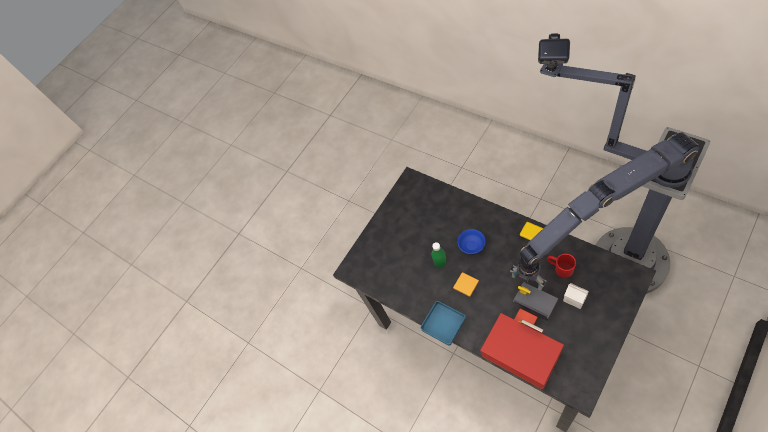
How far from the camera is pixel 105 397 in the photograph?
301.6cm

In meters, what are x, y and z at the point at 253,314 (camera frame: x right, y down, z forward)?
(-0.731, 0.552, 3.084)

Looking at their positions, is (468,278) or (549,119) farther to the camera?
(549,119)

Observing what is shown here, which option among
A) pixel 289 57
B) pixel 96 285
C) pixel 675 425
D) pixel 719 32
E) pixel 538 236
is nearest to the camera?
pixel 538 236

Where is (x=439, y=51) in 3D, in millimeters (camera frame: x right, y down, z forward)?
(318, -942, 3151)

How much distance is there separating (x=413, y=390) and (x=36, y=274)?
2553 millimetres

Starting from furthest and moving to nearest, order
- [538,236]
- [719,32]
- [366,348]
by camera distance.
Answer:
[366,348]
[719,32]
[538,236]

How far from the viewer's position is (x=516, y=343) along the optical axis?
1936mm

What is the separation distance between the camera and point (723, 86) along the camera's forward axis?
2.309 meters

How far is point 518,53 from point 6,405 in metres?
3.415

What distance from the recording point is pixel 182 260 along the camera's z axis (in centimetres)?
335.6

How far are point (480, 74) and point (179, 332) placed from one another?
2247 mm

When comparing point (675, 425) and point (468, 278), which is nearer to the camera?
point (468, 278)

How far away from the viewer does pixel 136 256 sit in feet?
11.282

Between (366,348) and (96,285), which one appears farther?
(96,285)

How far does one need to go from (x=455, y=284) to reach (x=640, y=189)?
4.772 feet

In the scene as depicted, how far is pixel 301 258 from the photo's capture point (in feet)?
10.497

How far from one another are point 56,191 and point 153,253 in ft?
3.401

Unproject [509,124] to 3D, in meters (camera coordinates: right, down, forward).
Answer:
(0.765, -0.557, 3.353)

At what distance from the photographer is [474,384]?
2668 millimetres

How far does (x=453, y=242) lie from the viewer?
2260 mm

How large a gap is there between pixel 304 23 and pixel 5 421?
296.7 cm

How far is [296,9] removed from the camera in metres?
3.609
